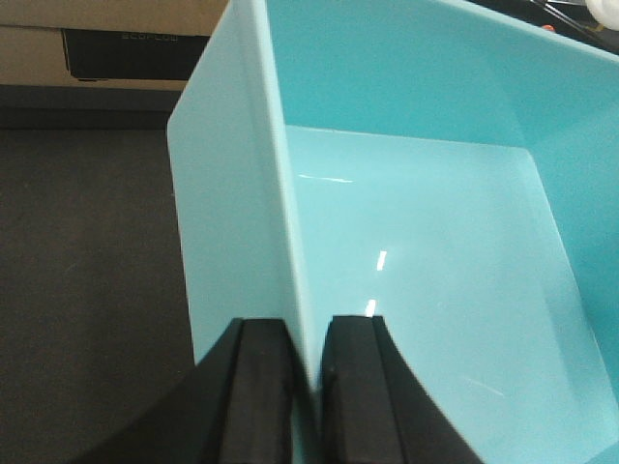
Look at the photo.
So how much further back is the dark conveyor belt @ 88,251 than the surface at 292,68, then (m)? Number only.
0.401
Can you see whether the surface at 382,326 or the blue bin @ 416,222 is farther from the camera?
blue bin @ 416,222
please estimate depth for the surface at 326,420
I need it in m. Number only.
0.080
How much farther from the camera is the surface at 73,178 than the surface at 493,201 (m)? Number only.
0.403
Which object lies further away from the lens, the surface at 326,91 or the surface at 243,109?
surface at 326,91
